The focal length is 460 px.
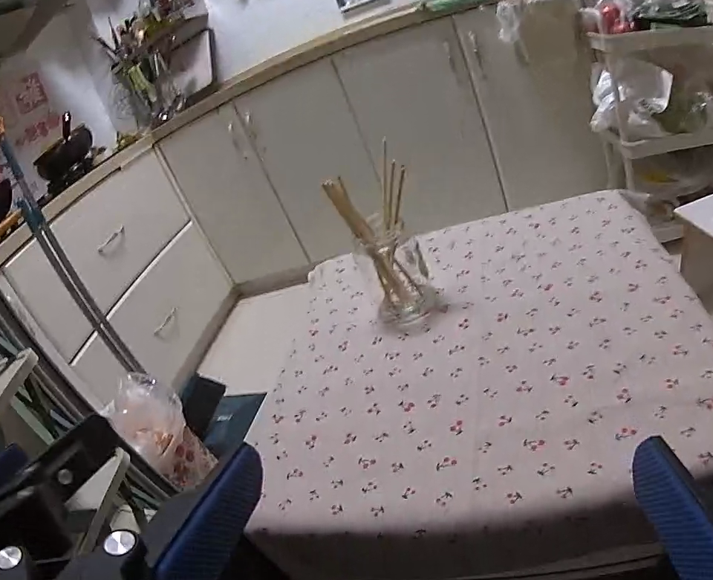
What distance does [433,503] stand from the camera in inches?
13.59

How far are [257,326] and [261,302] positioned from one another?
6.12 inches

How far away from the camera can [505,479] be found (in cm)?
33.5

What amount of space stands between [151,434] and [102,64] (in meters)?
1.831

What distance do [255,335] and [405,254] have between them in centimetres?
113.7

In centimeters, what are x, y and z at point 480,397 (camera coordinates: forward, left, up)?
(42.4, -11.9, -10.4)

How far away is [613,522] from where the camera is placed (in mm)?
279

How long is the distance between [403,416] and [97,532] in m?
0.371

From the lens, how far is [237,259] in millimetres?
1781

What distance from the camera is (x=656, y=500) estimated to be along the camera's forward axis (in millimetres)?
85

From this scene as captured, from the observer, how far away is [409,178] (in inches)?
56.13

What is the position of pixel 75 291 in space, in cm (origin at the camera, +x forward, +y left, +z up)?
(90.9, 65.4, 0.9)

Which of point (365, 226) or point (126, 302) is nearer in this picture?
point (365, 226)

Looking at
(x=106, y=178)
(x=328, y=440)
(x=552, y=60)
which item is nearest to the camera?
(x=328, y=440)

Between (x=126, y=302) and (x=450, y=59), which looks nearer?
(x=450, y=59)

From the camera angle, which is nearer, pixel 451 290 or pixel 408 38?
pixel 451 290

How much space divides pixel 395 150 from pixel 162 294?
90.5 cm

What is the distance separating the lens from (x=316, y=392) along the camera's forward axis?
52.9 centimetres

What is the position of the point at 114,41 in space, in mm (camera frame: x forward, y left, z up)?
(1689, 1192, 1145)

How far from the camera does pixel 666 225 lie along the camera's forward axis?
3.358 feet

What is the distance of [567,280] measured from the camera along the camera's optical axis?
0.509 meters

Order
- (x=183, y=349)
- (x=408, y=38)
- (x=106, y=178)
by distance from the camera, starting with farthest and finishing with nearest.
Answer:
(x=183, y=349)
(x=106, y=178)
(x=408, y=38)

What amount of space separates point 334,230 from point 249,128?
46.9 cm
